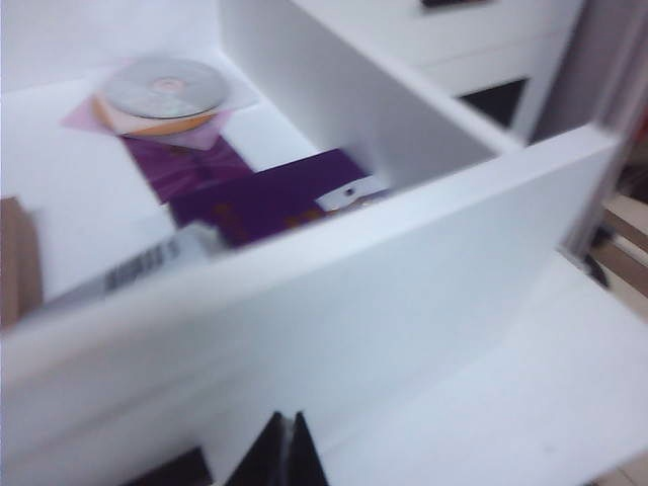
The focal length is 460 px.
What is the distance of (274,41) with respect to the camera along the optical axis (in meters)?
0.432

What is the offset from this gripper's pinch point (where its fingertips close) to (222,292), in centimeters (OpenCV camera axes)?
(-2.7, -2.2, 5.6)

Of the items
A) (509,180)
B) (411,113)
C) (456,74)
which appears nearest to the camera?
(509,180)

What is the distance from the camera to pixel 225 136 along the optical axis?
43.9cm

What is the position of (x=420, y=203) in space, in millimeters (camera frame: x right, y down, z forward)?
(36, -17, 186)

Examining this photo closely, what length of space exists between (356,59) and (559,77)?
2.456 ft

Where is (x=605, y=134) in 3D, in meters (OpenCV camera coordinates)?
(0.135, -0.055, 0.229)

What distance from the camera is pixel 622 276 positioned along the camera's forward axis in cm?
165.4

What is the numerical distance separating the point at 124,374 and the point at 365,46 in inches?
10.78

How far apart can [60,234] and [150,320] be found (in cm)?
24.5

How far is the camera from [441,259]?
209mm

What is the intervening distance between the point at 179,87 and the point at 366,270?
15.34 inches

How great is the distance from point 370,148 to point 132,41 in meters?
0.304

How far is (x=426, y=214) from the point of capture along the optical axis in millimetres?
183

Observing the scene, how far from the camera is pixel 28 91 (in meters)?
0.462

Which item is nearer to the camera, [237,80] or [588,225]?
[237,80]

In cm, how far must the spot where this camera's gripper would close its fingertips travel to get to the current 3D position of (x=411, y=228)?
10.2

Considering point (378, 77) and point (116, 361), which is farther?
point (378, 77)

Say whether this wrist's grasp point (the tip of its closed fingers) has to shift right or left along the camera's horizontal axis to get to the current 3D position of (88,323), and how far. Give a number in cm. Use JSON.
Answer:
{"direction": "left", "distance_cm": 6.3}

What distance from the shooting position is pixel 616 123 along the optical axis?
864 millimetres

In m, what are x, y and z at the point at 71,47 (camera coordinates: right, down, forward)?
(-0.259, -0.195, 0.456)

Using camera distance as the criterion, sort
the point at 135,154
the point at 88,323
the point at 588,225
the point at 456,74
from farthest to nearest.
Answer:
the point at 588,225 > the point at 456,74 > the point at 135,154 > the point at 88,323

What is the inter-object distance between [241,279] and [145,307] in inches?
1.21

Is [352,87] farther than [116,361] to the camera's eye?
Yes

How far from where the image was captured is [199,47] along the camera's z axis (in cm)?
52.5

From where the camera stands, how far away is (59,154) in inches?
15.81
